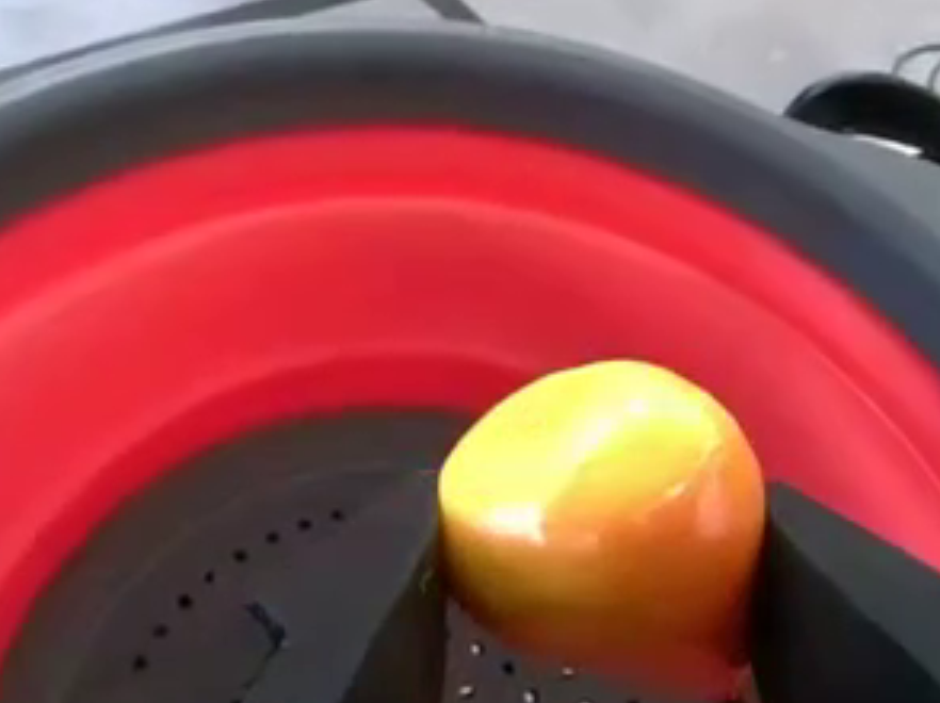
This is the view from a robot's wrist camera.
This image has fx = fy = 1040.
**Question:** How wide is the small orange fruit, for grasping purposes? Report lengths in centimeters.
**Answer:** 2.9 cm.

